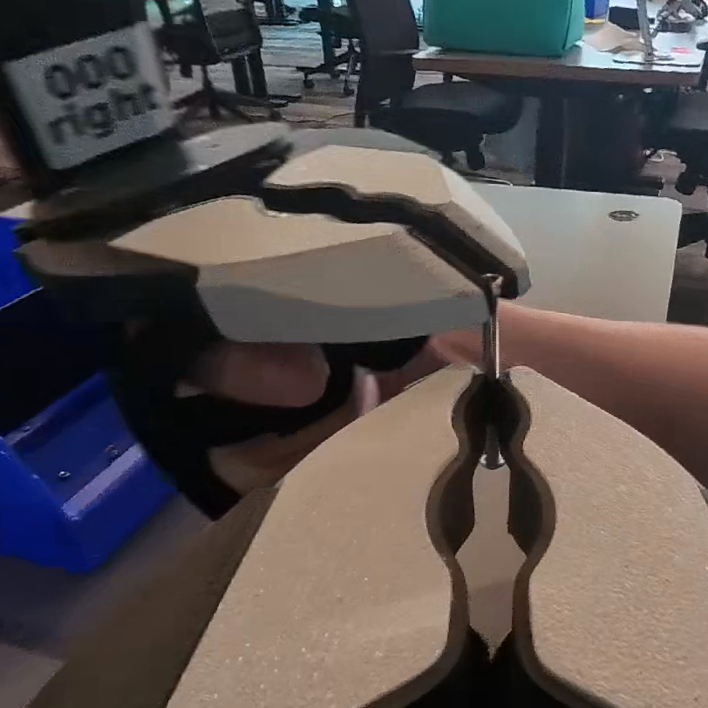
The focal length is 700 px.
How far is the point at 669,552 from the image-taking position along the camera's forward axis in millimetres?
77

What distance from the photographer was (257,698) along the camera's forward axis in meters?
0.068

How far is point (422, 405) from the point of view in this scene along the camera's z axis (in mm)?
113

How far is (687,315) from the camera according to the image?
2017 mm

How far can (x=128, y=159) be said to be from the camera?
0.746 feet

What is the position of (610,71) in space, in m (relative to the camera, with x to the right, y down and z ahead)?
(0.652, -0.705, 1.745)

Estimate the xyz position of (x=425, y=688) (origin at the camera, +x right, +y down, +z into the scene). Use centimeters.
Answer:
(0.7, 3.3, 6.6)

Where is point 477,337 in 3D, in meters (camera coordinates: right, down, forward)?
(0.036, -0.004, 0.199)

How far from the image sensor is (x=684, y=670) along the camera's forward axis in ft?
0.204

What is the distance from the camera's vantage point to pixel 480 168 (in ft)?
8.569

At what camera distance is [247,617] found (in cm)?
7.8

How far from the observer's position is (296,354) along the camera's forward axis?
0.164 meters
